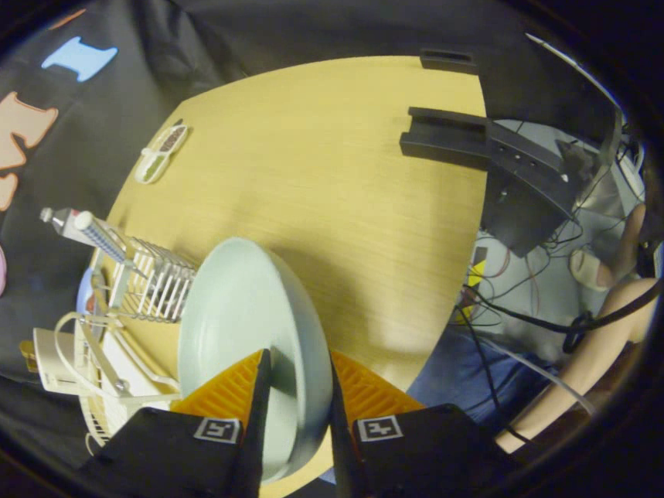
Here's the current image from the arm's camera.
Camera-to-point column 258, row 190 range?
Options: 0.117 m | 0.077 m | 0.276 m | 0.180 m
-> 0.276 m
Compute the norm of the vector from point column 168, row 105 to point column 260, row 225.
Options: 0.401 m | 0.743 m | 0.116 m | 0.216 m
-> 0.743 m
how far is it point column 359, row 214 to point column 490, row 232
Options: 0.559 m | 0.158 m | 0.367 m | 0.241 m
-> 0.559 m
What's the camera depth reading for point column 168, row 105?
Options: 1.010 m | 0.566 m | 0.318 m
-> 0.566 m
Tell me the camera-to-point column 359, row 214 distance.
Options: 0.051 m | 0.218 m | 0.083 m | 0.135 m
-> 0.218 m
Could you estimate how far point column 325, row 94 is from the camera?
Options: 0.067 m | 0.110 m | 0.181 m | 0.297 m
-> 0.297 m
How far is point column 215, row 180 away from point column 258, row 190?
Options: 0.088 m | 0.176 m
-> 0.088 m
